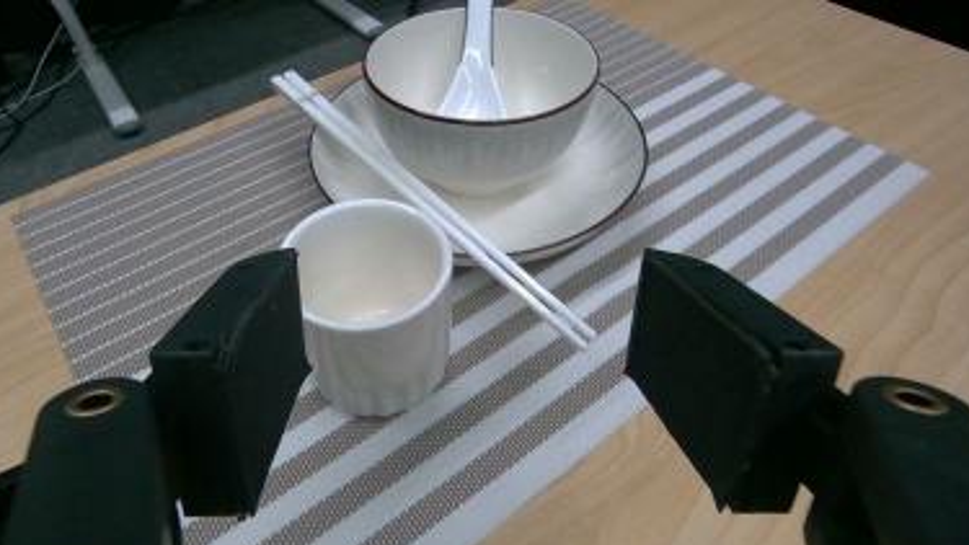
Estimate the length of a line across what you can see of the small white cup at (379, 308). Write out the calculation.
True size ≈ 8.8 cm
Opposite edges: (359, 198), (398, 412)
Size in pixels = √((398 − 359)² + (412 − 198)²) = 218 px
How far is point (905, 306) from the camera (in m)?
0.270
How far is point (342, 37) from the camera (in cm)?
174.0
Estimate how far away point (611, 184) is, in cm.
30.3
